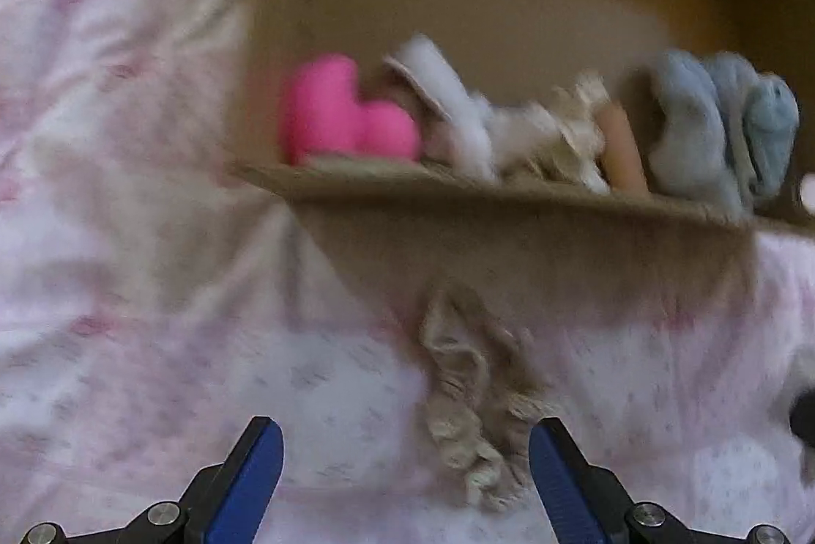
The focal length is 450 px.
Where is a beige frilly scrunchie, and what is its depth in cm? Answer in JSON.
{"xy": [470, 407], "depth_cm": 15.8}
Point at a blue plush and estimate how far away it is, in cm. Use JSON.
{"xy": [726, 128], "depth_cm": 16.9}
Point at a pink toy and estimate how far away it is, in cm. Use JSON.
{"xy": [338, 117], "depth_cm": 13.8}
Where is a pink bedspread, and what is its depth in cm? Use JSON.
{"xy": [118, 319], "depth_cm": 14.7}
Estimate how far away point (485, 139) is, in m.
0.164
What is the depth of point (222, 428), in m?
0.146
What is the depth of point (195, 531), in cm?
6.8
